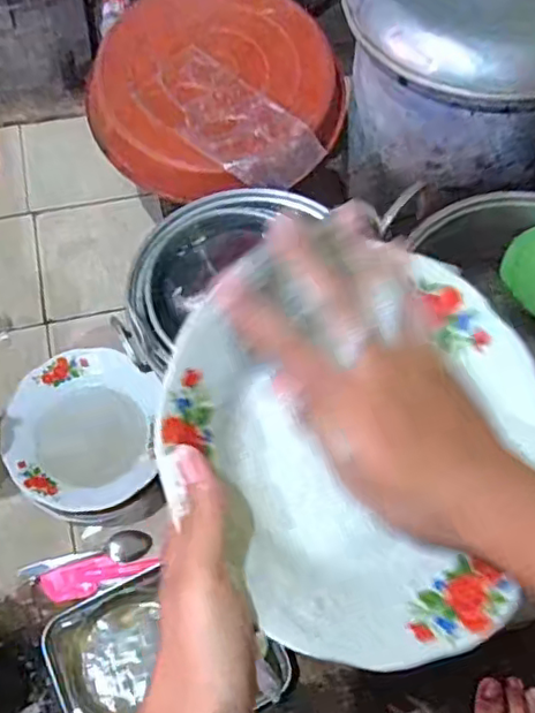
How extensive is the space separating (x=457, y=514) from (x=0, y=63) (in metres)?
1.114

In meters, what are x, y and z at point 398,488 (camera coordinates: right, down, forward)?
(0.063, 0.064, 0.325)

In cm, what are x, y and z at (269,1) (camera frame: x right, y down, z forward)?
(0.1, -47.7, 93.2)

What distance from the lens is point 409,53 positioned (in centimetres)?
73.4

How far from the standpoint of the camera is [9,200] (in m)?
1.052

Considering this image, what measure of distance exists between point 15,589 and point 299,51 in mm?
777

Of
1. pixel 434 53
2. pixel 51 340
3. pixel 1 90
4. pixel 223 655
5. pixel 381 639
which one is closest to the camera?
pixel 223 655

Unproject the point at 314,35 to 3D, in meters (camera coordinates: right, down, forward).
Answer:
(0.061, -0.421, 0.910)

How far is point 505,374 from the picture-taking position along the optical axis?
37.2 centimetres

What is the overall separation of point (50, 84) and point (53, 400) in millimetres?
586

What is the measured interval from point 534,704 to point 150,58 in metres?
0.877

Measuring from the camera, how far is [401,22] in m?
0.733

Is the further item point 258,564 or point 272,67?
point 272,67

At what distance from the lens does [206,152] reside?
2.771ft

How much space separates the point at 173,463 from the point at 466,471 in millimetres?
139

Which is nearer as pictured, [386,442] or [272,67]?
[386,442]

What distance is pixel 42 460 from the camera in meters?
0.812

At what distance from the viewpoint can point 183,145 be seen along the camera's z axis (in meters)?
0.847

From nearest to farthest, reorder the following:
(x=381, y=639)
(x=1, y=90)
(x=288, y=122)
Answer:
(x=381, y=639) < (x=288, y=122) < (x=1, y=90)

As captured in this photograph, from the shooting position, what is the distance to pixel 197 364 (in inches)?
12.81

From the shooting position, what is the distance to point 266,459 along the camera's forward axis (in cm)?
34.4

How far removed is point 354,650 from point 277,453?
10.3 cm

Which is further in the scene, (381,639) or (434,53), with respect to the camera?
(434,53)
